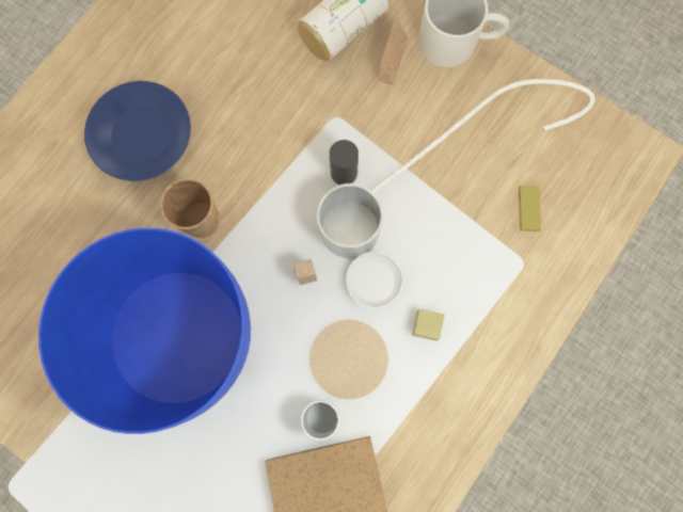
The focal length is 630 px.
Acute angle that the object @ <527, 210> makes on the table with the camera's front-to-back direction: 4°
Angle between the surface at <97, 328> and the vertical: 18°
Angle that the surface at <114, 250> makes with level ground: 87°
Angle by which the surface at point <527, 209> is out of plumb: 90°
